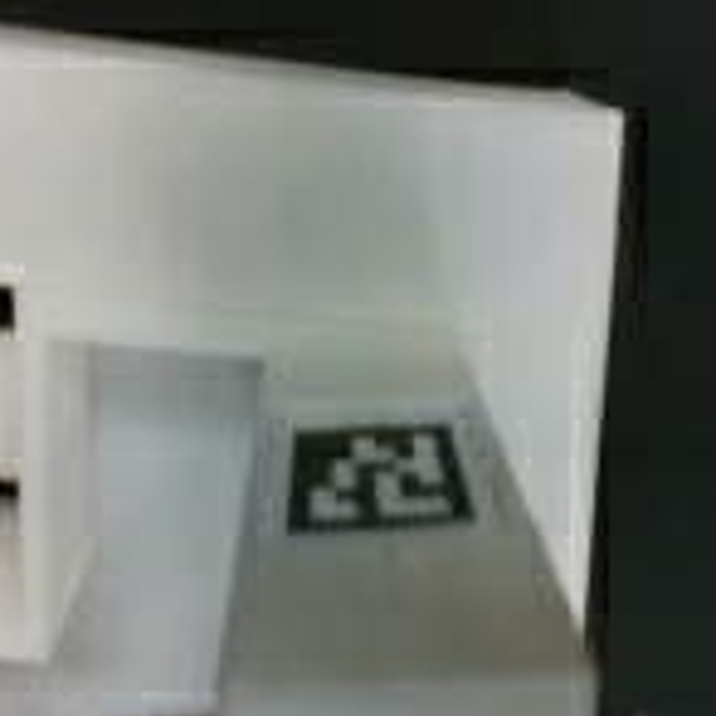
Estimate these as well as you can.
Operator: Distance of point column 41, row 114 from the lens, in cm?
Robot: 11.3
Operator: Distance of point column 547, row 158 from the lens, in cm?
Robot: 11.7
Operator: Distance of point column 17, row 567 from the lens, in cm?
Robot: 13.7
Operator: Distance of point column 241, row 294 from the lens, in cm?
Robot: 11.8
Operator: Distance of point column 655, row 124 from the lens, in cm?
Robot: 14.5
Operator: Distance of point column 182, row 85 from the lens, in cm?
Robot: 11.3
